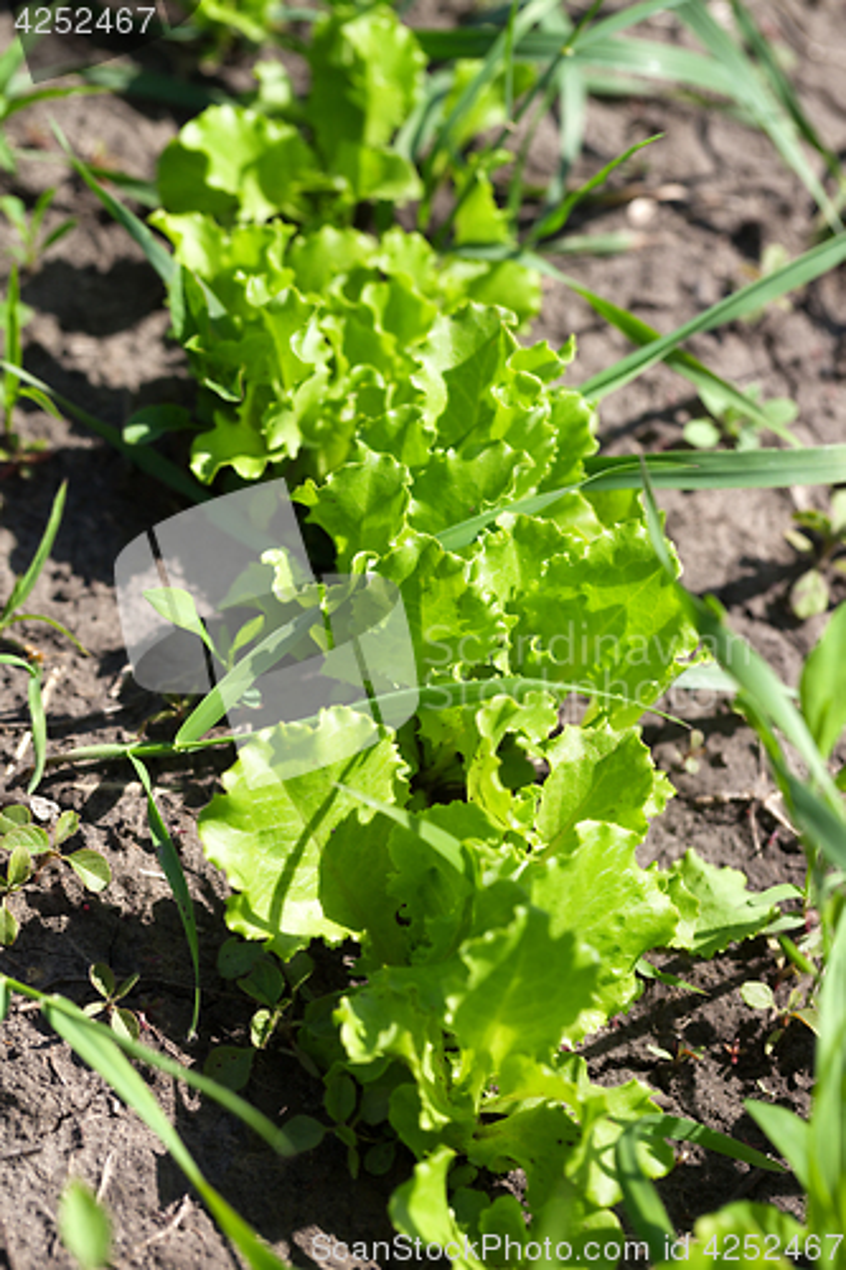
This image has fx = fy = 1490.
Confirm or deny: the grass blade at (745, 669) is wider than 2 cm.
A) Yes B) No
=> B
